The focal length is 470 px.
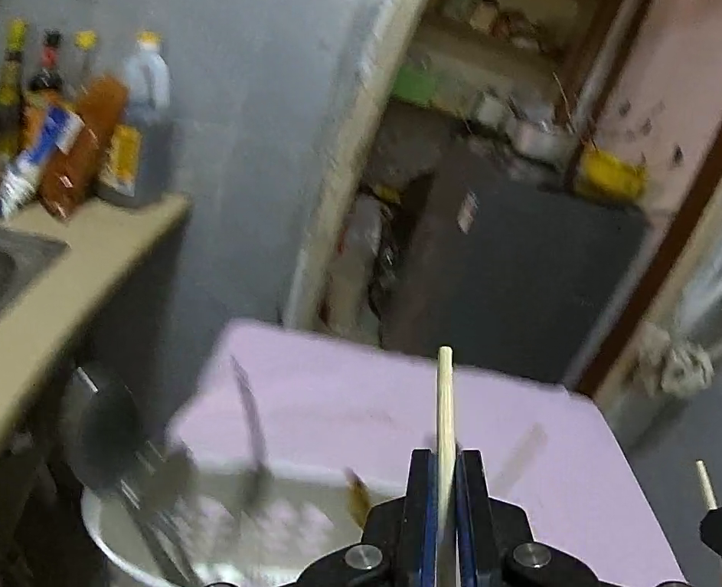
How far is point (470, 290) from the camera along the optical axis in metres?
1.229

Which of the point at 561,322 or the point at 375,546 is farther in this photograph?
the point at 561,322

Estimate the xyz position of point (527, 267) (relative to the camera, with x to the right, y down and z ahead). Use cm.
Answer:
(43.8, -7.3, 119.4)

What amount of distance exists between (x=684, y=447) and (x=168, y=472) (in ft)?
3.399

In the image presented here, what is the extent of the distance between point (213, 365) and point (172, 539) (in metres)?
0.269

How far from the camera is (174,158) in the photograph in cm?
69.9

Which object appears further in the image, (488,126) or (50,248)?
(488,126)

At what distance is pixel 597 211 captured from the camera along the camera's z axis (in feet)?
3.677

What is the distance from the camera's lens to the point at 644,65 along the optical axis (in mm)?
1352

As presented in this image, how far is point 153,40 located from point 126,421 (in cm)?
60.9

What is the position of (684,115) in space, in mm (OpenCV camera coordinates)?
(925, -567, 1090)

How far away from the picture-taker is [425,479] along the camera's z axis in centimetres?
10.0

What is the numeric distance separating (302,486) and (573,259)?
116.5 cm

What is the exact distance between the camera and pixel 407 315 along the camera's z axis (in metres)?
1.564

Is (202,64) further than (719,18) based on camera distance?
No

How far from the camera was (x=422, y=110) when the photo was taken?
185.6 centimetres

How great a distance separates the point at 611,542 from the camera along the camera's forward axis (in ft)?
1.161
